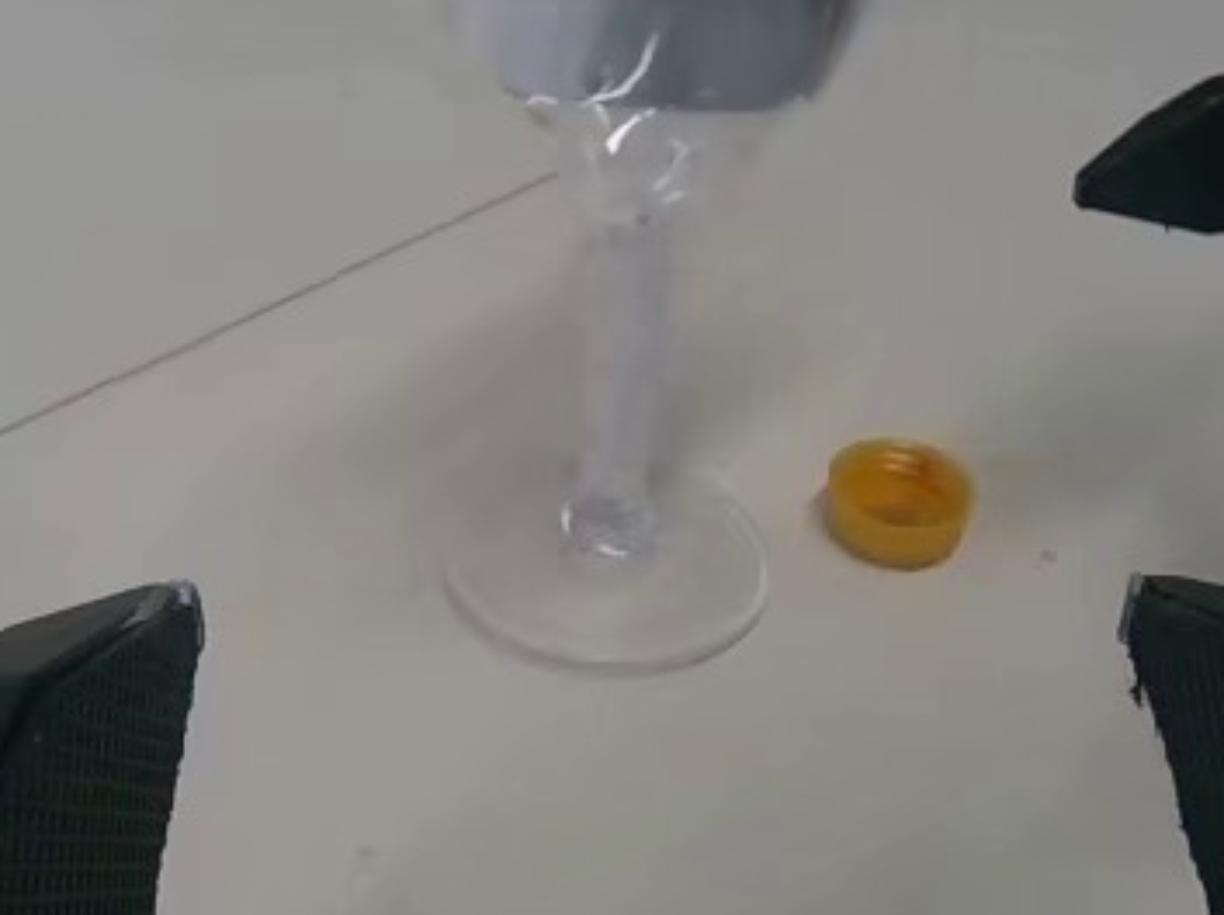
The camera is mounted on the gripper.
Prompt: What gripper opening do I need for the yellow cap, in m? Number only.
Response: 0.03

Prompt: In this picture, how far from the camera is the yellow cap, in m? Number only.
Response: 0.29

